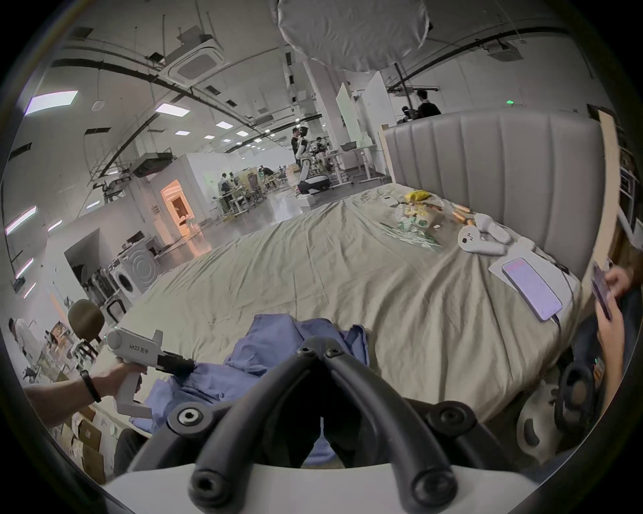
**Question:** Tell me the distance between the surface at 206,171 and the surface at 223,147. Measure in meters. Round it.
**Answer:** 1.16 m

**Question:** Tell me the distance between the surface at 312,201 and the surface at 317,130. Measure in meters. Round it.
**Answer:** 4.64 m

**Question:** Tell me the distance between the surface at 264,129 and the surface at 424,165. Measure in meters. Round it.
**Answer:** 7.56 m

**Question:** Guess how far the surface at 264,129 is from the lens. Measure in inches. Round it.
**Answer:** 240 in

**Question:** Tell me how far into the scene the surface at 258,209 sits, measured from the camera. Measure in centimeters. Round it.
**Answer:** 485 cm

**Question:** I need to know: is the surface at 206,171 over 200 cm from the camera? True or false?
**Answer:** True

